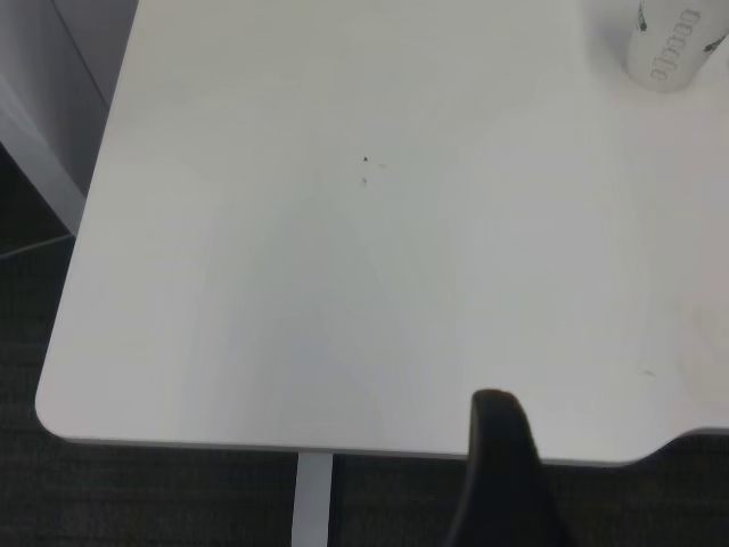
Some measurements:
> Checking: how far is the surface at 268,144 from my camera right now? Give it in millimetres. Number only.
592
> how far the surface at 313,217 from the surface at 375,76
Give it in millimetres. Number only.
152
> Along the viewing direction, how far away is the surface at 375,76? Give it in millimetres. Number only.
620
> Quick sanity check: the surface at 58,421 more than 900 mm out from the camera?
No
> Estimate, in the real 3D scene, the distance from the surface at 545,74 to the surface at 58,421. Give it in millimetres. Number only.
479
